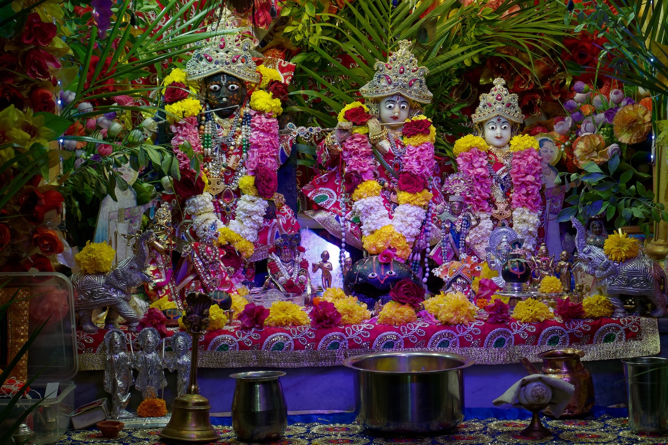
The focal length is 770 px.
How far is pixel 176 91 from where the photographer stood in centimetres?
529

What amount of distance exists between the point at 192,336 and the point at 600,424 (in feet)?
6.28

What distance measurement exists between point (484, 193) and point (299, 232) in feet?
4.47

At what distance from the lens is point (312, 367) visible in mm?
4227

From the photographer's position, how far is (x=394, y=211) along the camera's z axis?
540cm

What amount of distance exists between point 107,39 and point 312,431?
6.27 feet

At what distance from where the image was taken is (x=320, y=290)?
5188mm

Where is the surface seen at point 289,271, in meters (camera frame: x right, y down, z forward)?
(-0.30, 0.34, 5.20)

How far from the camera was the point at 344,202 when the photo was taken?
555cm

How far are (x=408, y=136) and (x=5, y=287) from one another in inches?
129

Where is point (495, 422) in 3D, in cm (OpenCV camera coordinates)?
(75, 93, 357)

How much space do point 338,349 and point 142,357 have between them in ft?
3.51

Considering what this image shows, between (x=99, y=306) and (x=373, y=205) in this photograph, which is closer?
(x=99, y=306)

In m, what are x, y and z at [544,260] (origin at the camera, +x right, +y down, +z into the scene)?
(1.42, 0.25, 5.15)

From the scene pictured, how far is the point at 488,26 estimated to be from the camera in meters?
5.79

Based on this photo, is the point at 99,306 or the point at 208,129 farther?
the point at 208,129

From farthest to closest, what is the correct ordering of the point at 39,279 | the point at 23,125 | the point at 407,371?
the point at 407,371
the point at 39,279
the point at 23,125

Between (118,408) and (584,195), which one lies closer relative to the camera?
(118,408)

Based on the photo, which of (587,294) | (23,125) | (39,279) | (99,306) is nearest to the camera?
(23,125)

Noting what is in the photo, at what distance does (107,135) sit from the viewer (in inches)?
164

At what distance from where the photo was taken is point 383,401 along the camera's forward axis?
318 centimetres

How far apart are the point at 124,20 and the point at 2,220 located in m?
2.44

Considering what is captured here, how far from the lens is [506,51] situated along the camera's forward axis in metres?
6.04
